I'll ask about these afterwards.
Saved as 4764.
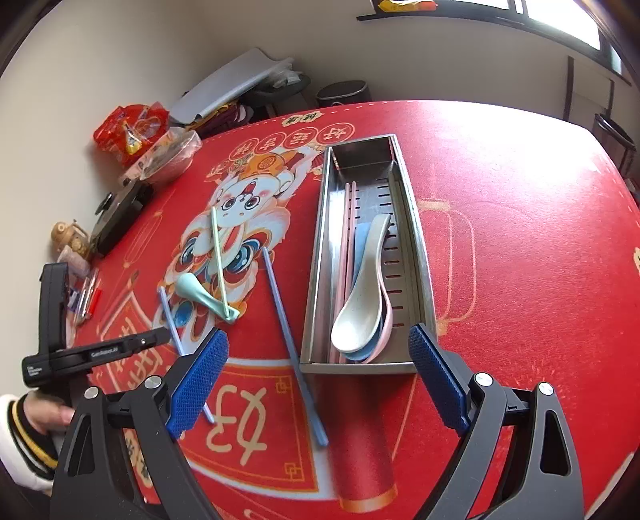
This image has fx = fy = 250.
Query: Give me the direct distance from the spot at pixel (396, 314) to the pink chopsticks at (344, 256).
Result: Around 78 mm
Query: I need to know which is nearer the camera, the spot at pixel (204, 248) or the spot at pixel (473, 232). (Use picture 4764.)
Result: The spot at pixel (473, 232)
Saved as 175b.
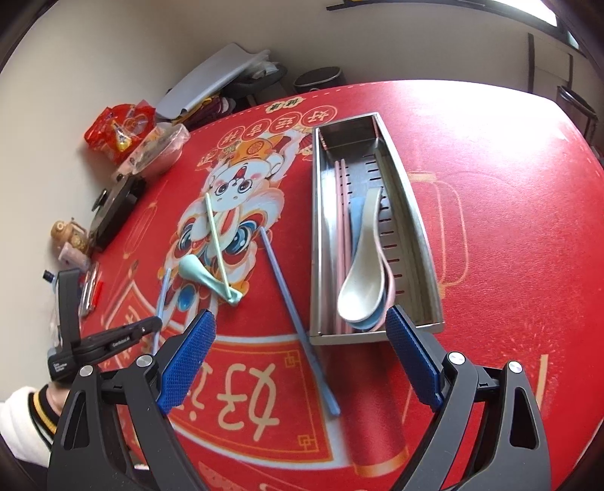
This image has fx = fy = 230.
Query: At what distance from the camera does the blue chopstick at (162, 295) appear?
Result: Around 304 mm
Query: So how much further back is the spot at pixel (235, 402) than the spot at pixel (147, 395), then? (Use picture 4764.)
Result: Around 141 mm
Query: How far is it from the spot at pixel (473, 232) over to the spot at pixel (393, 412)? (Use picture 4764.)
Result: Around 188 mm
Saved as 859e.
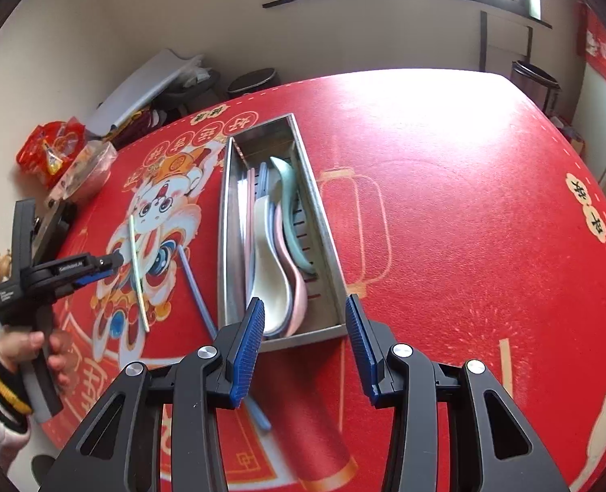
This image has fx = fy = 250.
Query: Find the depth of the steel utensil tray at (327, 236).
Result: Around 185 mm
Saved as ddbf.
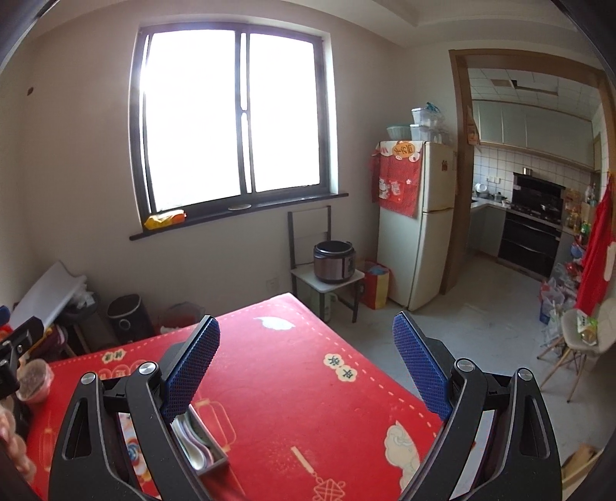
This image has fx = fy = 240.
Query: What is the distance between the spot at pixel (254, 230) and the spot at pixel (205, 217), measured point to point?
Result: Around 339 mm
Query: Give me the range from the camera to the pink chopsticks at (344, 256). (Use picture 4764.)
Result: Around 245 mm
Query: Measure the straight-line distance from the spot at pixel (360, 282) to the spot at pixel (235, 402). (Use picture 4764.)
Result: Around 164 mm
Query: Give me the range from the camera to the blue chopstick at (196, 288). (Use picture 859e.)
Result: Around 236 mm
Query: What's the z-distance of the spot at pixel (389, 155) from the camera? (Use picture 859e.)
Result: Around 270 mm
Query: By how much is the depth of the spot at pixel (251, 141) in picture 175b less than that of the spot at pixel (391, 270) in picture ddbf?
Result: 1480 mm
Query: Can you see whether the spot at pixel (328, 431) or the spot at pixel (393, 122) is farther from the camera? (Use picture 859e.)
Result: The spot at pixel (393, 122)
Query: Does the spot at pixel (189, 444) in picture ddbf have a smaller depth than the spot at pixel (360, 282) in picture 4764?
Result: No
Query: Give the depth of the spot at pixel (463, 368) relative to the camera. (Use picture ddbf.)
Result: Around 66 mm
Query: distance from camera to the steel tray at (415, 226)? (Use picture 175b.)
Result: Around 171 mm
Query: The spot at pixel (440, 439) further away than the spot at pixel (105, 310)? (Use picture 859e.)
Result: No
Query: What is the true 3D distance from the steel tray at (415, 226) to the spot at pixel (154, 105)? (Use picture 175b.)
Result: Around 1154 mm
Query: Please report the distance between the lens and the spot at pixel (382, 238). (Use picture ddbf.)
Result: Around 1916 mm
